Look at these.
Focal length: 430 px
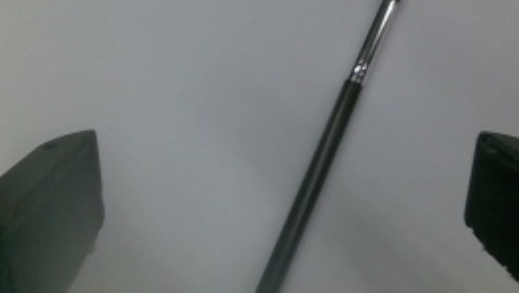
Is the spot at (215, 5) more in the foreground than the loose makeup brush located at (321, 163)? No
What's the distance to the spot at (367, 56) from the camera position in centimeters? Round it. About 17 centimeters
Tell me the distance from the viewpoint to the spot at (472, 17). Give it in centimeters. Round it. About 18 centimeters
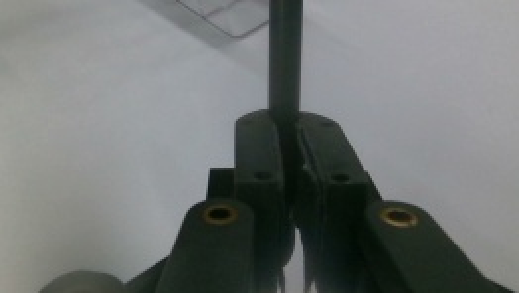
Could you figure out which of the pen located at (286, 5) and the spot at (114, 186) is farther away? The spot at (114, 186)
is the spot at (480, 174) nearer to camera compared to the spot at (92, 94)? Yes
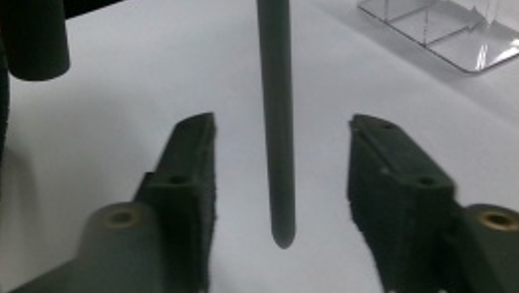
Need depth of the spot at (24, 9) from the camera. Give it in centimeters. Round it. About 15 centimeters
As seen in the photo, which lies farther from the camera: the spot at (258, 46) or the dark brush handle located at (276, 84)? The spot at (258, 46)
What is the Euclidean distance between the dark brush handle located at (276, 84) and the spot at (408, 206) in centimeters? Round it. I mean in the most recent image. About 4 centimeters
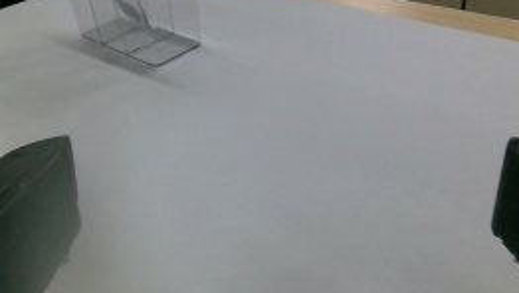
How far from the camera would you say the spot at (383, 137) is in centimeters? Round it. About 28 centimeters
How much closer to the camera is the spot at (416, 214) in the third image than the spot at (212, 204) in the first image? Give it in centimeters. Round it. 10 centimeters
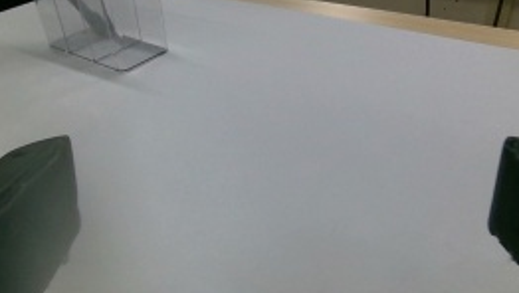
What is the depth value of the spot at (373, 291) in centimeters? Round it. About 19 centimeters
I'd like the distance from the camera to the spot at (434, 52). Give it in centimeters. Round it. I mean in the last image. About 38 centimeters
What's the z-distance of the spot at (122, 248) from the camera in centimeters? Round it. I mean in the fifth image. About 22 centimeters
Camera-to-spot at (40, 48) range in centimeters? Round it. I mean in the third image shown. About 16 centimeters
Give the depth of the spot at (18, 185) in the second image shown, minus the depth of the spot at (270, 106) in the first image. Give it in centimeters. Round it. 6 centimeters
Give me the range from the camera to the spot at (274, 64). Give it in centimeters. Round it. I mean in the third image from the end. About 9 centimeters
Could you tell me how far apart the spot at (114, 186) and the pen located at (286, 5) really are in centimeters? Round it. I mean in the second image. About 18 centimeters
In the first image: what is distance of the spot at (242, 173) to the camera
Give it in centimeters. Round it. About 17 centimeters
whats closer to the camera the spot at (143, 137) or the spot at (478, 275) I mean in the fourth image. The spot at (478, 275)
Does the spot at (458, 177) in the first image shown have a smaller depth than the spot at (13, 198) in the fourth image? No
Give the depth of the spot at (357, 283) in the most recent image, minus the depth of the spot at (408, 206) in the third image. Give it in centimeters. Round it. 13 centimeters
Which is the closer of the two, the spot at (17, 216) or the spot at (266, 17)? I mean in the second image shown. The spot at (17, 216)
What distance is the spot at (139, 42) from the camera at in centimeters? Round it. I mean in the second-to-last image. About 36 centimeters
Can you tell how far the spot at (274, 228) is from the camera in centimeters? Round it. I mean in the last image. About 23 centimeters
